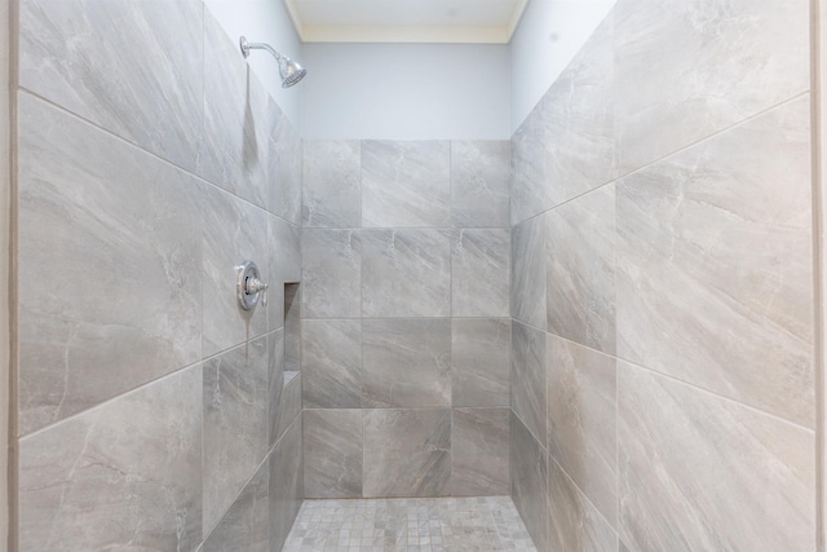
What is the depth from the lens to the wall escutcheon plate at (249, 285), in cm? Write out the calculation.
Opposite edges: (249, 260), (251, 310)
Physical size parallel to the image plane ≈ 15.8 cm
Apparent size = √((251 - 249)² + (310 - 260)²) = 50 px
Focal length ≈ 450 px
Depth = focal length · physical size / apparent size = 450 · 15.8 / 50 = 142.2 cm
